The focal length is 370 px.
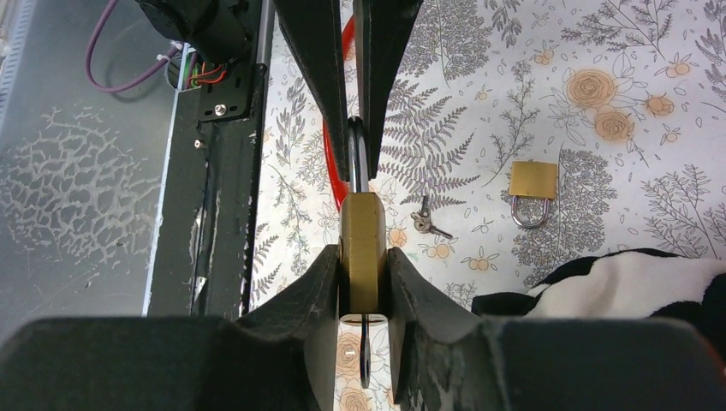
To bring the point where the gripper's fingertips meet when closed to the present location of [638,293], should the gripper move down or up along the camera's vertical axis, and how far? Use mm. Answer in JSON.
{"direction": "down", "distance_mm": 33}

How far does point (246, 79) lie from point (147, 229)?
21.3 centimetres

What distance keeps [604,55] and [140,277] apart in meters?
0.532

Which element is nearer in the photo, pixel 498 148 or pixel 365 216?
pixel 365 216

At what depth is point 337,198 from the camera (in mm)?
366

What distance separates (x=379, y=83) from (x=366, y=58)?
0.034 ft

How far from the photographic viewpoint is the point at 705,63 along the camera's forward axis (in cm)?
31.0

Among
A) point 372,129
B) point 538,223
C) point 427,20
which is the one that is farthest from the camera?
point 427,20

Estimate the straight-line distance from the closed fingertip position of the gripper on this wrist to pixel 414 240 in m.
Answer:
0.201

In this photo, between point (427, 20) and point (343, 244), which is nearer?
point (343, 244)

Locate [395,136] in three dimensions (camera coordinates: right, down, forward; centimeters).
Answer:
(2.9, -7.4, 37.6)

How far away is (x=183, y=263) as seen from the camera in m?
0.408

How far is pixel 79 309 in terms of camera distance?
0.436 metres

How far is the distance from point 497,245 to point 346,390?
0.186m

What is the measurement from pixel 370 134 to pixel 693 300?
0.203 meters

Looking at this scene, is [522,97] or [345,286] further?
[522,97]

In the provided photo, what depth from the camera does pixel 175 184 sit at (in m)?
0.440

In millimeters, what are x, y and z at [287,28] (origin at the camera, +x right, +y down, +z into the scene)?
(-24, -54, 109)

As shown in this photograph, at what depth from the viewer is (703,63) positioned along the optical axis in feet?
1.019

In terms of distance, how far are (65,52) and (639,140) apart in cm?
77.1

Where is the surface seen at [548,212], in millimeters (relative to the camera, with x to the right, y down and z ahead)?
(156, 3, 316)

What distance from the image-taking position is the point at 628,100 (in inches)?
12.61

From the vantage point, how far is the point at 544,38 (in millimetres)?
356

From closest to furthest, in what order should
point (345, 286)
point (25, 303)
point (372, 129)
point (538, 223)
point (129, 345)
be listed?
point (129, 345) < point (345, 286) < point (372, 129) < point (538, 223) < point (25, 303)

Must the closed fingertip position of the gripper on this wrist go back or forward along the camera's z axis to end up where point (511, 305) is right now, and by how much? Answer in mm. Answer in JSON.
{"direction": "forward", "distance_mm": 116}

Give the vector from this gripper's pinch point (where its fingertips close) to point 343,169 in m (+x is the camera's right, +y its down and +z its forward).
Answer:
(-0.009, -0.035, 0.006)

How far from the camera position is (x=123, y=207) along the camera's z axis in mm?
455
